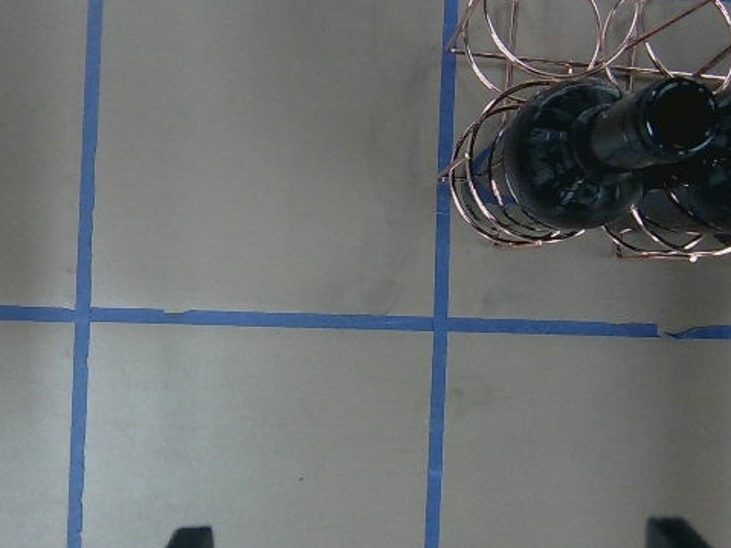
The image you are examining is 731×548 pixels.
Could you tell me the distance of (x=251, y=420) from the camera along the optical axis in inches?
19.14

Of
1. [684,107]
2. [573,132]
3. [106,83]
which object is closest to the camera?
[684,107]

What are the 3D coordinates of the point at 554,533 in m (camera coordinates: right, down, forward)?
(0.132, 0.182, 0.492)

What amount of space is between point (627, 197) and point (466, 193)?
6.40 inches

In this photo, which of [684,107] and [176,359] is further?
[176,359]

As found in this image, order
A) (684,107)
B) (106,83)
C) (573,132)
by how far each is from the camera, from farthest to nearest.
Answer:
(106,83), (573,132), (684,107)

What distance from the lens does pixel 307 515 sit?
48.8cm

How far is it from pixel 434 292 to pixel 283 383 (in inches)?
4.79

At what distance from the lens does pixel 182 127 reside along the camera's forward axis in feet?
1.58

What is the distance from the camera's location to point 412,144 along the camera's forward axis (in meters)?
0.49

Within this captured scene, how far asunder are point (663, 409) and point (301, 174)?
0.30m

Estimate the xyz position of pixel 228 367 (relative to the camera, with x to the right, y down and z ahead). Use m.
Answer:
(-0.094, 0.064, 0.485)

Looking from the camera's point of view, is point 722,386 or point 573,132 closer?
point 573,132

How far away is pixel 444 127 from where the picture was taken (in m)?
0.49

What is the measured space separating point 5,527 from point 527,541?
14.10 inches

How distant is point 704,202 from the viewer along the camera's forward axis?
1.103ft

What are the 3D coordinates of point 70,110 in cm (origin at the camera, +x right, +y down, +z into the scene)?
(-20.0, -11.1, 48.1)

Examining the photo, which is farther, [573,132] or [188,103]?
[188,103]

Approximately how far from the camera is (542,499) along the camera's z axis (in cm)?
49.1

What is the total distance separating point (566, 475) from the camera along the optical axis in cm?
49.2

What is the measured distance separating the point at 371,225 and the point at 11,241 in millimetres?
244

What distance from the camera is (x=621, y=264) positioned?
1.611ft

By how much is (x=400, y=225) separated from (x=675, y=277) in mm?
197
